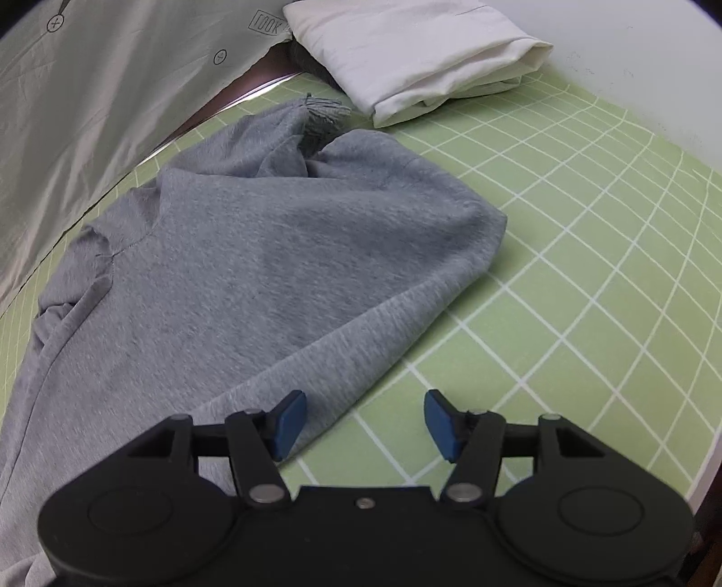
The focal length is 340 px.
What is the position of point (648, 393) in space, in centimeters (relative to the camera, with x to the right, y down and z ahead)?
(15.9, 4.5, 13.5)

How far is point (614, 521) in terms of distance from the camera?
38 mm

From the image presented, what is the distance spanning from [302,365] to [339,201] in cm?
9.2

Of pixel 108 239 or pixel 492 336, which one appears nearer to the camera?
pixel 492 336

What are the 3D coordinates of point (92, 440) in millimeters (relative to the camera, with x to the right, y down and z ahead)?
(-194, 89, 165)

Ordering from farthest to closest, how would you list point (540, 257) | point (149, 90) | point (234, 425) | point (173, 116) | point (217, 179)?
point (173, 116)
point (149, 90)
point (217, 179)
point (540, 257)
point (234, 425)

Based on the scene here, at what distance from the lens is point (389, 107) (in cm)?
26.2

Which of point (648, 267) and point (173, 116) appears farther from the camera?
point (173, 116)

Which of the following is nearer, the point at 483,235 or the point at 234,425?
the point at 234,425

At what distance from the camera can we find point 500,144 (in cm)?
26.0

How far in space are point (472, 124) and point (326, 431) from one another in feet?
0.986

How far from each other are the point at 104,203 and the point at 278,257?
0.405 metres

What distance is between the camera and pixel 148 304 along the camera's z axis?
0.203m

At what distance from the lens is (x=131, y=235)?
0.230 metres

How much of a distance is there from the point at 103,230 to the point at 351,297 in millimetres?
254

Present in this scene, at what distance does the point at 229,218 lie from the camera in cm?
19.9

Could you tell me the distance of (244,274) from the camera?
0.609ft

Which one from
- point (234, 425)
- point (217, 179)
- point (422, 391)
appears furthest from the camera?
point (217, 179)

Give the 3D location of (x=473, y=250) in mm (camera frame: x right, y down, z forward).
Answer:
(60, -35, 179)

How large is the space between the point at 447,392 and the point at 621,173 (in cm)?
26.5

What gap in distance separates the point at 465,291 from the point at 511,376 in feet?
0.187

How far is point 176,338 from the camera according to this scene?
0.609 feet

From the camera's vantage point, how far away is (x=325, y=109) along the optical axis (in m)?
0.246
